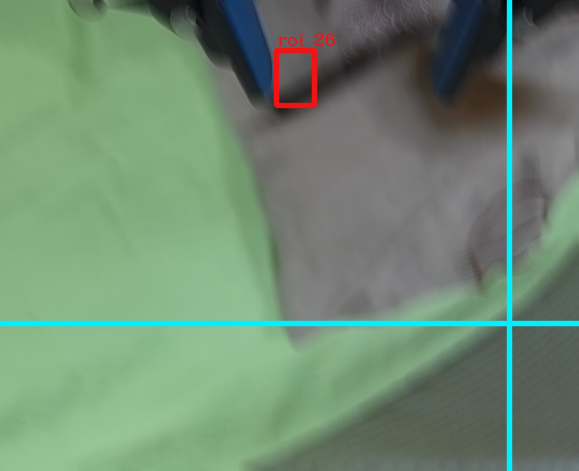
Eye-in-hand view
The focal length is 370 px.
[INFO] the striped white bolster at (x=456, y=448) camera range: 25.1 cm.
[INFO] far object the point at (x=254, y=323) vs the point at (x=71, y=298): The point at (x=254, y=323).
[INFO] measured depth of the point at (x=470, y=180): 25.6 cm.
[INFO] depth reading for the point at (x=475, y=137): 23.4 cm.
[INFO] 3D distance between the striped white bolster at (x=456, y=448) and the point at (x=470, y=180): 23.1 cm.
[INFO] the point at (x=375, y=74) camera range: 18.9 cm.
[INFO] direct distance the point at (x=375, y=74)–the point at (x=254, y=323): 17.3 cm.
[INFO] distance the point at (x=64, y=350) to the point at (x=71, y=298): 4.2 cm.
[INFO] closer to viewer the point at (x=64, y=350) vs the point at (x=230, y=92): The point at (x=230, y=92).
